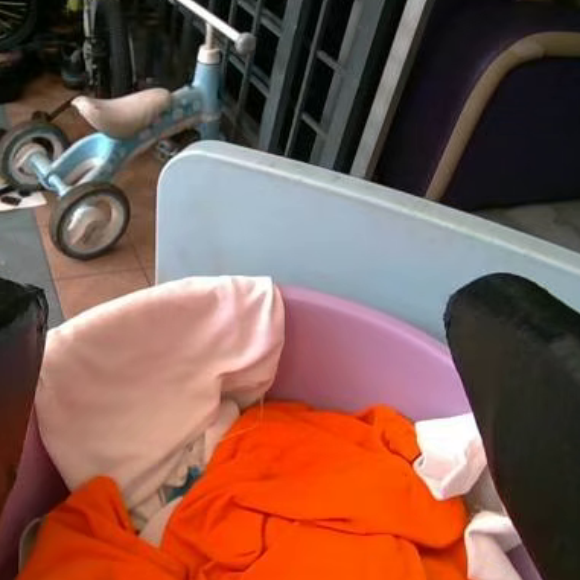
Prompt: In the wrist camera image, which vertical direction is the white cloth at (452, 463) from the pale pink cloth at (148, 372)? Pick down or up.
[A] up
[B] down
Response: B

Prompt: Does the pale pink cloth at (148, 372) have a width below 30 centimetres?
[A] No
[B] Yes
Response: B

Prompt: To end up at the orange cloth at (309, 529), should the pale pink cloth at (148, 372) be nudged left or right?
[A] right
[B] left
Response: A

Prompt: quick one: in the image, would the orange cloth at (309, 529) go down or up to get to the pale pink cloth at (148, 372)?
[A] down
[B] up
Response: B

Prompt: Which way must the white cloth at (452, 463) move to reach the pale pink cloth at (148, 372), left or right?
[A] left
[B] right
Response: A

